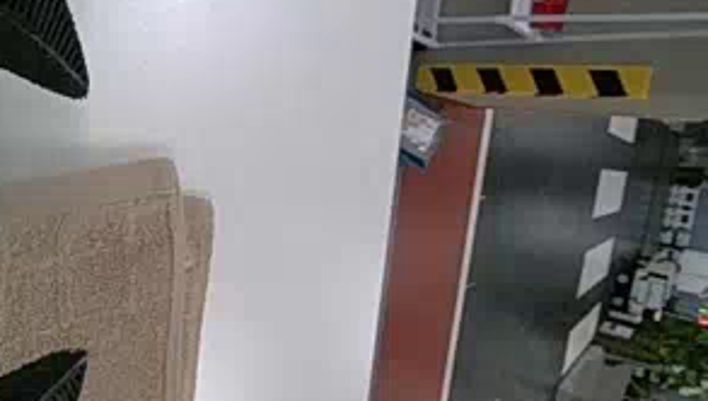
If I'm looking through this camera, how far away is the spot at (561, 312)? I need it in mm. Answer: 5496 mm
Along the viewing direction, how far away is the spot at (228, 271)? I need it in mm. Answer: 308 mm
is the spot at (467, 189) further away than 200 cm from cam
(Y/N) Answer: Y
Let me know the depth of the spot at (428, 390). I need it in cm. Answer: 300.6 cm
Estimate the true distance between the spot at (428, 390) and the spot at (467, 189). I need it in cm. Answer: 116.1 cm
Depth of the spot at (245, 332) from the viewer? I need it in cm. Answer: 32.9 cm
